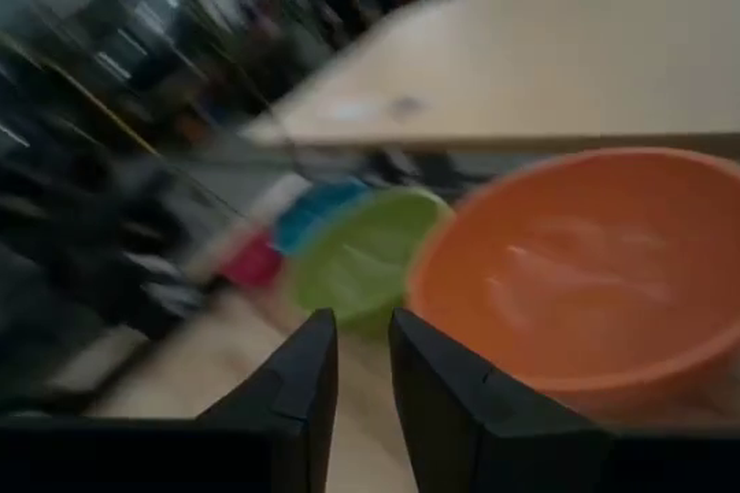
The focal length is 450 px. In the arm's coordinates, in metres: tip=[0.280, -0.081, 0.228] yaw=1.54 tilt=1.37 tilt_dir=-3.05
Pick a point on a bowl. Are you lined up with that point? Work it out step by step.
Bowl: at (581, 275)
Where the gripper would land if lowered straight down: below the picture
Offset right in the picture ≈ 0.100 m
Offset up in the picture ≈ 0.194 m
Picture right, in the arm's axes = (cos(yaw), sin(yaw)) = (cos(1.54), sin(1.54)) = (0.031, 1.000)
Picture up, in the arm's axes = (-sin(yaw), cos(yaw)) = (-1.000, 0.031)
Move = offset right × picture right + offset up × picture up = 0.100 × (0.031, 1.000) + 0.194 × (-1.000, 0.031) = (-0.191, 0.106) m
Target = tip + move = (0.280, -0.081) + (-0.191, 0.106) = (0.089, 0.025) m
Distance to move = √((-0.191)² + 0.106²) = 0.218 m
Lined up (within 0.02 m)? 0.218 ≥ 0.02, so no
